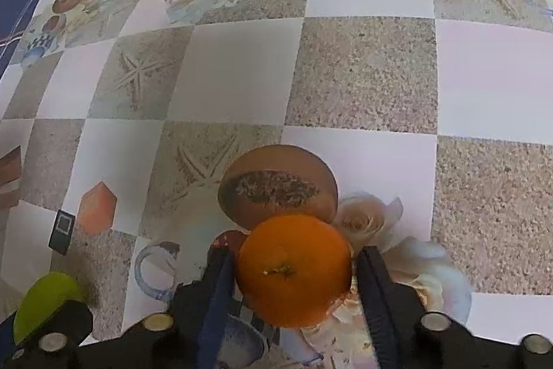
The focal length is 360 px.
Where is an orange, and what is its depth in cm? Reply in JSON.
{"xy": [294, 277], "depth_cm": 10.4}
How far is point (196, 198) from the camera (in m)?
0.157
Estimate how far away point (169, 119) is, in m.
0.175
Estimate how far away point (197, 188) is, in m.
0.158
